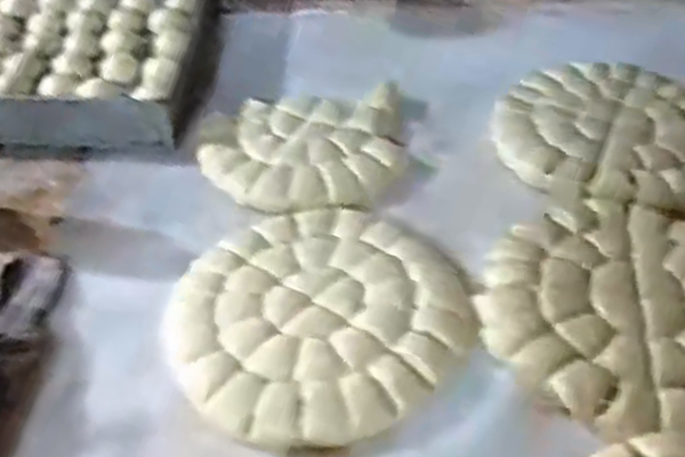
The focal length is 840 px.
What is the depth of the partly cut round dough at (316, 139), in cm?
94.3
